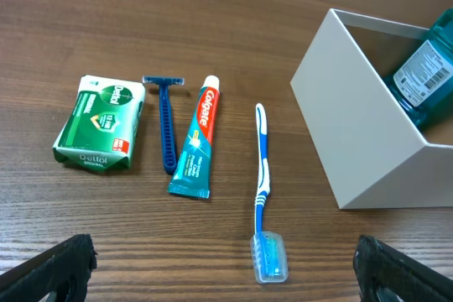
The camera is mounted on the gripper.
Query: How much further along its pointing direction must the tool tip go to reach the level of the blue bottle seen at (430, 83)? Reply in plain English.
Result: Moving straight along its axis, the tool tip reaches the level of the blue bottle seen at (430, 83) after 24 cm.
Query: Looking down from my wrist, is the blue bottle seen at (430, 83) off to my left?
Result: no
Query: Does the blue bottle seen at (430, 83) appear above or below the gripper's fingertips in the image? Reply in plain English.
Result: In the image, the blue bottle seen at (430, 83) is above the gripper's fingertips.
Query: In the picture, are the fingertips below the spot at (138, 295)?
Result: No.
